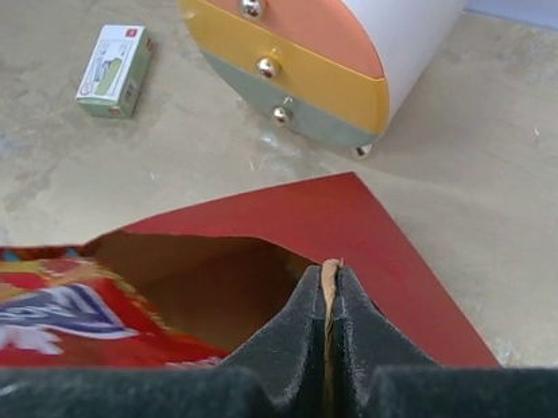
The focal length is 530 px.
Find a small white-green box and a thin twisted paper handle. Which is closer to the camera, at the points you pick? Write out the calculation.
Small white-green box: at (115, 68), depth ≈ 61.2 cm
Thin twisted paper handle: at (326, 285), depth ≈ 12.9 cm
Compare the depths: 12.9 < 61.2
Closer: thin twisted paper handle
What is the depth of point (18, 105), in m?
0.649
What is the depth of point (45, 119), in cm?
63.8
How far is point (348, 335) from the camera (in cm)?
9.4
